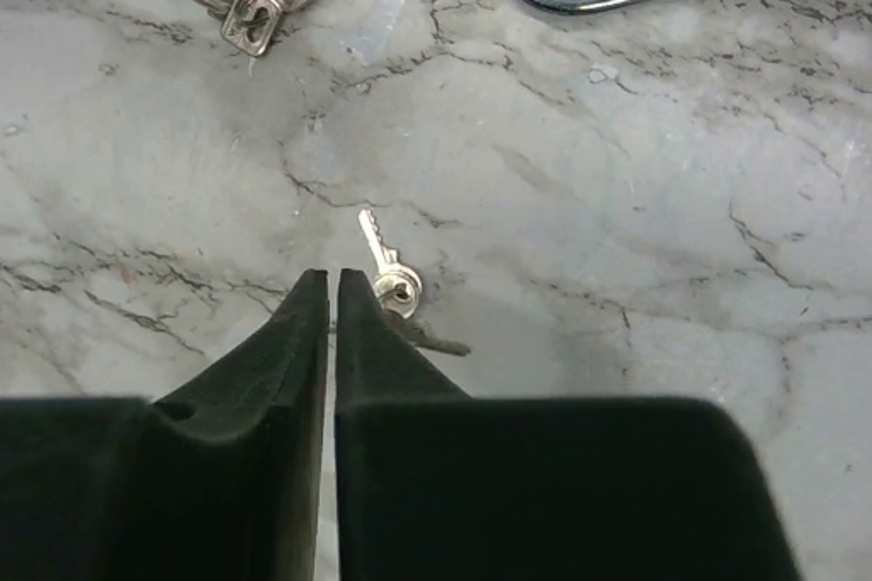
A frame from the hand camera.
Would the small metal key near (249,14) survive a crop that discards the left half of the image? Answer in JSON.
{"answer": "no"}
Where, right or left, would the small metal key near (249,14) be in a top-bottom flipped copy of the picture? Answer in JSON.
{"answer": "left"}
